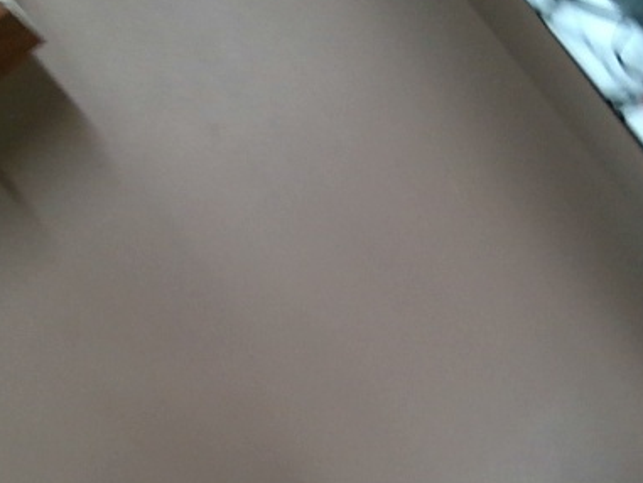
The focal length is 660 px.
estimated depth of the surface at column 432, row 49: 0.624 meters
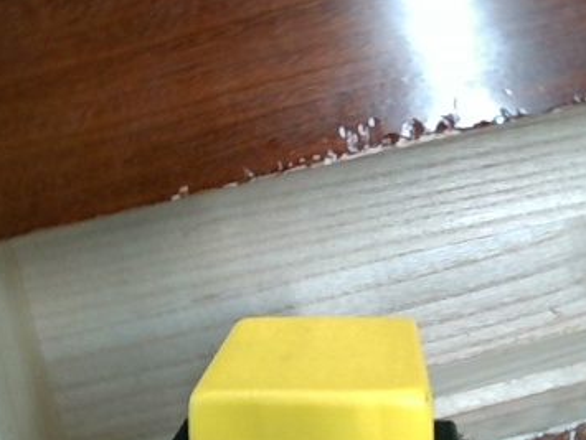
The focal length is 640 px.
estimated depth of the drawer at column 378, row 279: 0.290 meters
